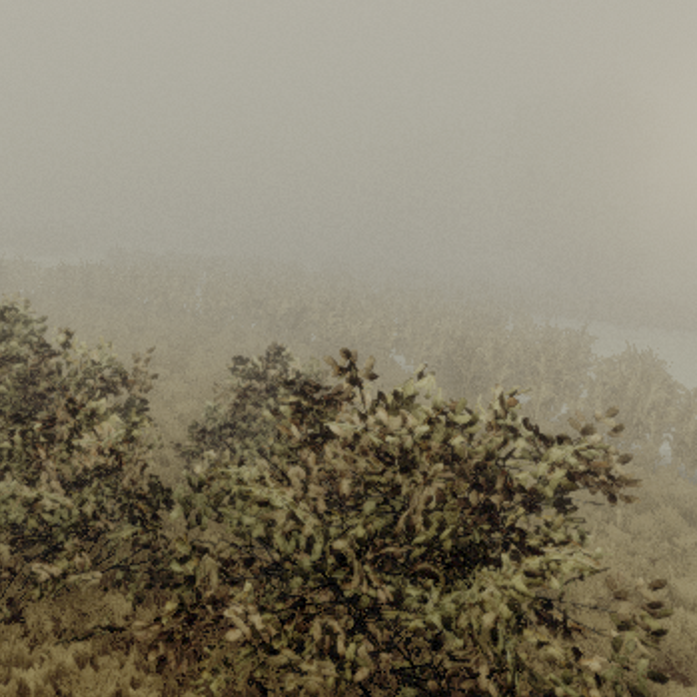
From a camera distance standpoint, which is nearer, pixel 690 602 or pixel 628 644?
pixel 628 644

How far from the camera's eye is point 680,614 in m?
9.49

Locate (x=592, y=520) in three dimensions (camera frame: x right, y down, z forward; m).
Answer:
(3.93, 2.78, 11.79)

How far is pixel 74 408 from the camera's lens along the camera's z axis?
688 centimetres

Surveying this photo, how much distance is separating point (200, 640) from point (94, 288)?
81.9ft

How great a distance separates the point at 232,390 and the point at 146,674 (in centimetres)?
416

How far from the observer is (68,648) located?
6580 mm

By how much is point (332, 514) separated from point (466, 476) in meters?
1.28

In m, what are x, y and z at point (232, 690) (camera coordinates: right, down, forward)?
(-1.22, 3.41, 6.74)

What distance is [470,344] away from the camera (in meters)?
20.9

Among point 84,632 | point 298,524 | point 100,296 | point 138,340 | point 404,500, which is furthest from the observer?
point 100,296

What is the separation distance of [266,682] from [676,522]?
7.99 m

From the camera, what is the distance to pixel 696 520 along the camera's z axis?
13.3m

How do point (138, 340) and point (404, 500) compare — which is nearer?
point (404, 500)

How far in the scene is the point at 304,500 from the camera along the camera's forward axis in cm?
621

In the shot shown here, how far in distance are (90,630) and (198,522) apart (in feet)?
6.78

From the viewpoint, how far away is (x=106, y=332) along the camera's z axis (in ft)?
70.0

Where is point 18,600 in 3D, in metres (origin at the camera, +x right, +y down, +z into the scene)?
(-3.78, 2.85, 7.12)

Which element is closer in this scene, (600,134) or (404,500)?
(404,500)

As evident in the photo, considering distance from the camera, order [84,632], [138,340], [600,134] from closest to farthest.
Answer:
[84,632] → [138,340] → [600,134]
